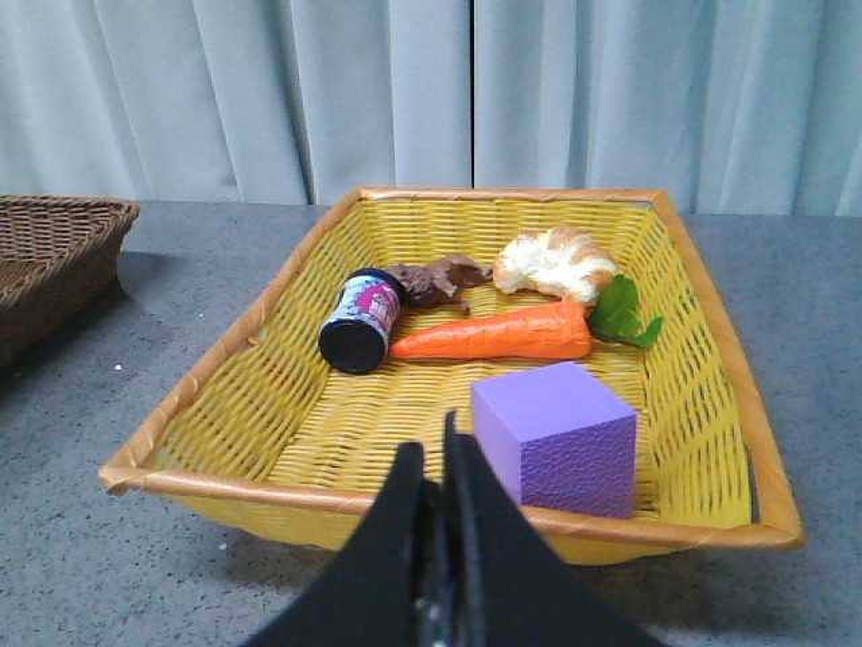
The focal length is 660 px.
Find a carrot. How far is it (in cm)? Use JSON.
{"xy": [552, 330], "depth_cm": 45.2}
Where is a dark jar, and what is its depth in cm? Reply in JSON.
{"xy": [354, 333], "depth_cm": 44.4}
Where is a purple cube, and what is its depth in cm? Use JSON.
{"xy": [555, 432], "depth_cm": 29.3}
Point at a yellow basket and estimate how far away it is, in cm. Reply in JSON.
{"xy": [271, 441], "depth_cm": 38.6}
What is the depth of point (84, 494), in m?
0.387
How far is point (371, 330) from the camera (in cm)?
44.2
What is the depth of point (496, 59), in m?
0.656
